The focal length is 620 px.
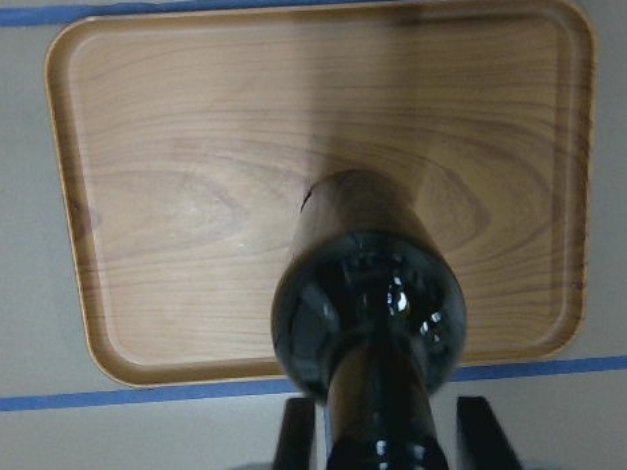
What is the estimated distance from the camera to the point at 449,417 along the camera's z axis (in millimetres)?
417

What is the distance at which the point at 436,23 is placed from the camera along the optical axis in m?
0.344

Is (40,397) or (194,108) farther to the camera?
(40,397)

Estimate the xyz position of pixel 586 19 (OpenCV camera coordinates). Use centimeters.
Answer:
(15.4, -12.2, 33.9)

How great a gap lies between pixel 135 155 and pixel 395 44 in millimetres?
164

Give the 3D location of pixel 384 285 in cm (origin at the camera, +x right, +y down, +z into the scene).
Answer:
(2.5, 1.7, 21.5)

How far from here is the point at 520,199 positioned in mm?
373

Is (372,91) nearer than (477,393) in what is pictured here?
Yes

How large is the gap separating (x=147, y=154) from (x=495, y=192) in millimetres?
209

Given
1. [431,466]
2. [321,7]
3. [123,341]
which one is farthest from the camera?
[123,341]

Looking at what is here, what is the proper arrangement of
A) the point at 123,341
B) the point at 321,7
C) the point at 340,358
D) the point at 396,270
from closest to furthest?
the point at 340,358 < the point at 396,270 < the point at 321,7 < the point at 123,341

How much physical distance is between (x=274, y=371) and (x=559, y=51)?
0.864 feet

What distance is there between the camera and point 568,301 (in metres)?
0.391

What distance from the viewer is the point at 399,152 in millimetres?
365

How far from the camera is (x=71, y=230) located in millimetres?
376

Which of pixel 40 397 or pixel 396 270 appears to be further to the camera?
pixel 40 397

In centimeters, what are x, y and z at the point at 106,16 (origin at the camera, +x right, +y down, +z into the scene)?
(-11.3, -11.9, 33.8)

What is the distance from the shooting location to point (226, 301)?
391 millimetres

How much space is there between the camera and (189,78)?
13.90 inches

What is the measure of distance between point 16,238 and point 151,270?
8.2cm

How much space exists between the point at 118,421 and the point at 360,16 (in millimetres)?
299

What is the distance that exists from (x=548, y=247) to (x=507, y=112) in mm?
90

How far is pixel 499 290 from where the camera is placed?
15.34 inches
